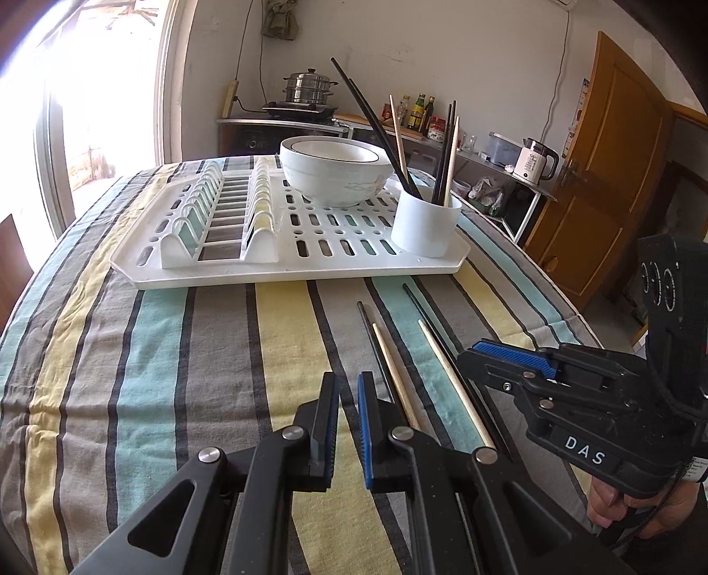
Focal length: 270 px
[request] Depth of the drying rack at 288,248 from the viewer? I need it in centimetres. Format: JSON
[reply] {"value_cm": 25.0}
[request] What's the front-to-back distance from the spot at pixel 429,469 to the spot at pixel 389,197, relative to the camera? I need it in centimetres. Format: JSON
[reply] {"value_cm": 33.9}
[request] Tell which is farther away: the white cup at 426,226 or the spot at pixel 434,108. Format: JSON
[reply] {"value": "spot at pixel 434,108"}
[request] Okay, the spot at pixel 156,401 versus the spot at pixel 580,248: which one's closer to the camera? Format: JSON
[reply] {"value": "spot at pixel 156,401"}
